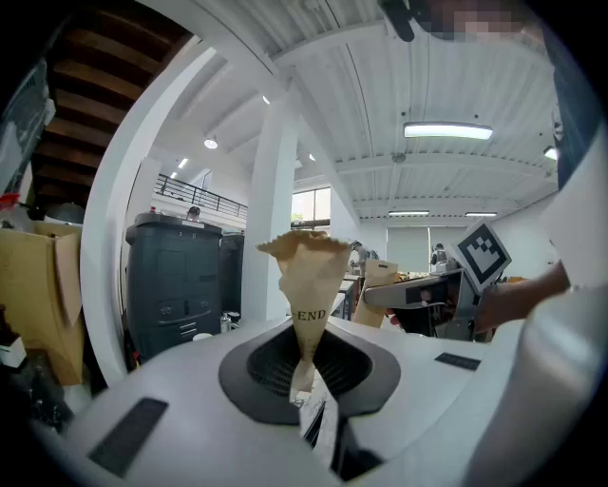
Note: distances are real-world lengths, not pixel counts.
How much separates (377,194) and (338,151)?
1.97m

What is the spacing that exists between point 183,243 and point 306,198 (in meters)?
6.28

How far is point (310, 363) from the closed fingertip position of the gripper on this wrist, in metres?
0.04

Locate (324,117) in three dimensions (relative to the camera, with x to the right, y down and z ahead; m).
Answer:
(0.268, -1.578, 1.426)

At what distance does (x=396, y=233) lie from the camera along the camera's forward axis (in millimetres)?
5086

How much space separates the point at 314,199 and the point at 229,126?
437.1 centimetres

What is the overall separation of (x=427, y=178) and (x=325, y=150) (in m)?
2.32

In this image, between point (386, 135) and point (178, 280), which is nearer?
point (178, 280)

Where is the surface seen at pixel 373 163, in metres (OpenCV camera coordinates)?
(1.164, -1.341, 2.031)

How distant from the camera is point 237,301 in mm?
1125

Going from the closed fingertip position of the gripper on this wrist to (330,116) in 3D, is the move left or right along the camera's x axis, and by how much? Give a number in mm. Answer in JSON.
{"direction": "right", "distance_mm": 328}

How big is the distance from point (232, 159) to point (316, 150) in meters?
5.23

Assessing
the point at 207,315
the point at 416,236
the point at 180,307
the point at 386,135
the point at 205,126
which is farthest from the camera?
the point at 416,236

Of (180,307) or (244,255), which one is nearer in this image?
(180,307)

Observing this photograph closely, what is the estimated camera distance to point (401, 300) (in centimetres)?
15.0

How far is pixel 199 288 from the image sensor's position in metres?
0.71

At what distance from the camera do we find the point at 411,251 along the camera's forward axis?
4.78 m

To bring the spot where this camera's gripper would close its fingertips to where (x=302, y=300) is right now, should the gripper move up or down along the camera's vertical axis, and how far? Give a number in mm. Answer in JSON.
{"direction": "up", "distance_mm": 25}

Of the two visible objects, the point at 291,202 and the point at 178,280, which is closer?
the point at 178,280

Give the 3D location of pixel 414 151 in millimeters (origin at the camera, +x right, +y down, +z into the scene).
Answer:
(1735, -1446, 1661)

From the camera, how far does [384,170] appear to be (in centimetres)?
236.5

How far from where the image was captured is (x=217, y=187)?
5.05 metres

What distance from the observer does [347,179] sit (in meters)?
2.88

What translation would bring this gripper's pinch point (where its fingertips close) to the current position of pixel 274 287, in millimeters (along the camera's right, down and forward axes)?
(-183, 209, 737)

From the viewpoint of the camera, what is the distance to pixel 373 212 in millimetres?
4757

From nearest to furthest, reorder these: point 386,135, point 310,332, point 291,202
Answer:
point 310,332 → point 291,202 → point 386,135

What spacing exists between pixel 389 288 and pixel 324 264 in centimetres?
14.4
